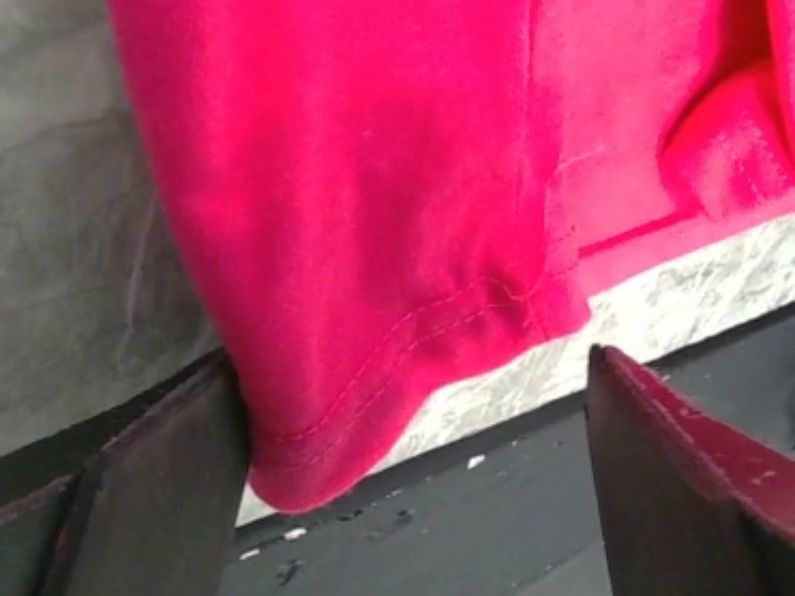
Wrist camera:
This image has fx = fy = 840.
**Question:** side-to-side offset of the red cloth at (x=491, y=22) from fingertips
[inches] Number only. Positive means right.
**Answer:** +0.5

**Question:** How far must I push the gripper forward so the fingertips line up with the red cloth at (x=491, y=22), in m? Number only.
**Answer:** 0.033

